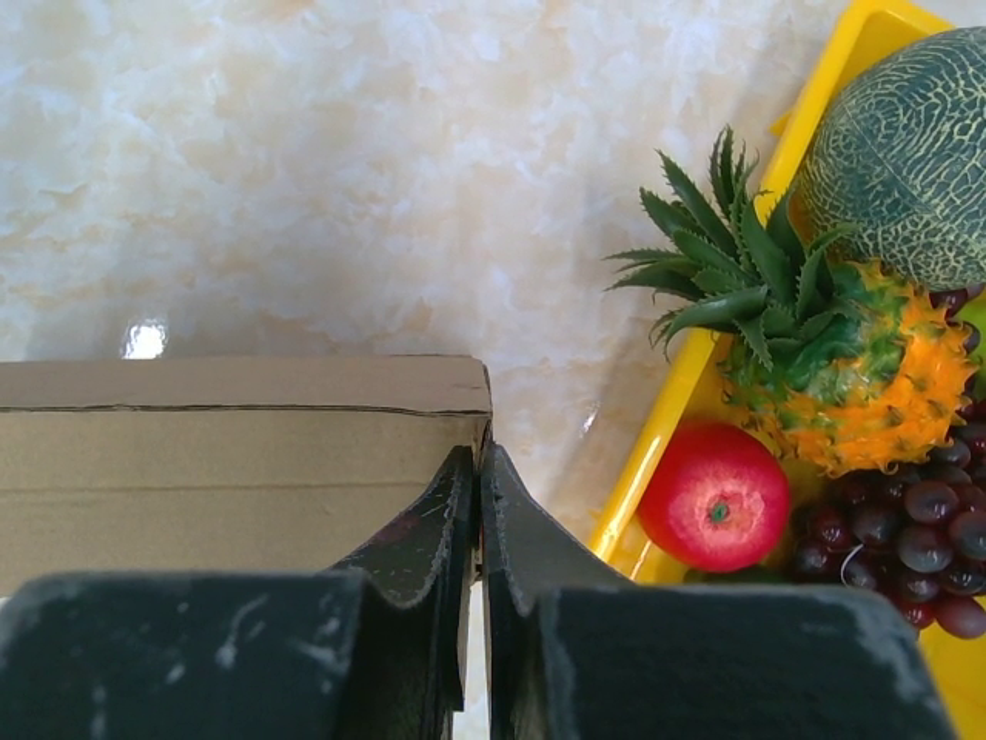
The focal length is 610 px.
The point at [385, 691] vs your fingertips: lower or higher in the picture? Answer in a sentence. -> The point at [385, 691] is lower in the picture.
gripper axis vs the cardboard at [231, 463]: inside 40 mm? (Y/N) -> N
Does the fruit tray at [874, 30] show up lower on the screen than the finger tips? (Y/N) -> N.
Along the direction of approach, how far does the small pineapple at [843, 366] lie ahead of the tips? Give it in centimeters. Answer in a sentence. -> The remaining forward travel before the fingers are even with the small pineapple at [843, 366] is 8.5 cm.
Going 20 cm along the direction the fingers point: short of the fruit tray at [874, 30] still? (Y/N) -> Y
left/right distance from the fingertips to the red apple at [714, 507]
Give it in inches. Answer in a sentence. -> With respect to the gripper tips, the lateral displacement of the red apple at [714, 507] is 4.3 in to the right.
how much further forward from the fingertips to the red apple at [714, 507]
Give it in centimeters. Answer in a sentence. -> For the fingertips to be even with the red apple at [714, 507], the arm must advance 5.6 cm.
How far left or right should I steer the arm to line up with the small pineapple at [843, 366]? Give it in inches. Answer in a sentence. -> Measured sideways from the fingers, the position of the small pineapple at [843, 366] is 6.0 in to the right.
